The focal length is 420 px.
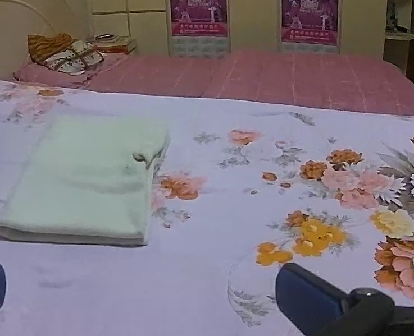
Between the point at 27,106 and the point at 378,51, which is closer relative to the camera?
the point at 27,106

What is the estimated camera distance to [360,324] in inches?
3.15

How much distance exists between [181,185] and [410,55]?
10.102 ft

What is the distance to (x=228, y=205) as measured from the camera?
505 millimetres

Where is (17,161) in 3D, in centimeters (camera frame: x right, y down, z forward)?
(-28.0, -1.0, 58.2)

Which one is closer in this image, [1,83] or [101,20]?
[1,83]

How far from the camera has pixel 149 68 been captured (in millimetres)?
2116

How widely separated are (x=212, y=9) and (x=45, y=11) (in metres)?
1.086

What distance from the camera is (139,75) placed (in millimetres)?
2002

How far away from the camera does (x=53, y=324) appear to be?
32.3cm

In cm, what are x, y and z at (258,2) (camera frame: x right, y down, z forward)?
(35.6, -106.0, 255.6)

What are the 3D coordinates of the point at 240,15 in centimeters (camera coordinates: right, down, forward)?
(23.6, -98.8, 261.2)

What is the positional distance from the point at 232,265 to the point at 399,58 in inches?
120.82

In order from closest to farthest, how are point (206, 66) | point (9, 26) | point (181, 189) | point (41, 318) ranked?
1. point (41, 318)
2. point (181, 189)
3. point (9, 26)
4. point (206, 66)

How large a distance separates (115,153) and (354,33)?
2.462 metres

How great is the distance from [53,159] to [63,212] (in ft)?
0.408

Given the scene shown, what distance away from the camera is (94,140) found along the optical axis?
59.4 cm

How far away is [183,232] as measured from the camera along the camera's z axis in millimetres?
456

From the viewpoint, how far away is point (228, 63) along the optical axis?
2007 mm

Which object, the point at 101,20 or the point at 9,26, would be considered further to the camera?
the point at 101,20

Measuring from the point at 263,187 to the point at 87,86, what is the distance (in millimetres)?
1499

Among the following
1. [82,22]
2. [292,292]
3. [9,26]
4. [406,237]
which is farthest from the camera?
[82,22]

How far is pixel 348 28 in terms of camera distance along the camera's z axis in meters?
2.564
